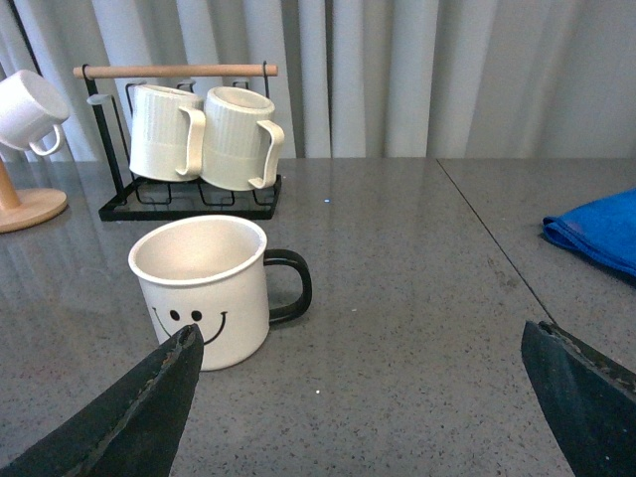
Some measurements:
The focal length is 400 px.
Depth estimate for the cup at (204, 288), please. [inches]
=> 9.8
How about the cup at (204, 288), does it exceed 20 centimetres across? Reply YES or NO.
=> NO.
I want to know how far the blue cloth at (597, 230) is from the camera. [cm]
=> 42.5
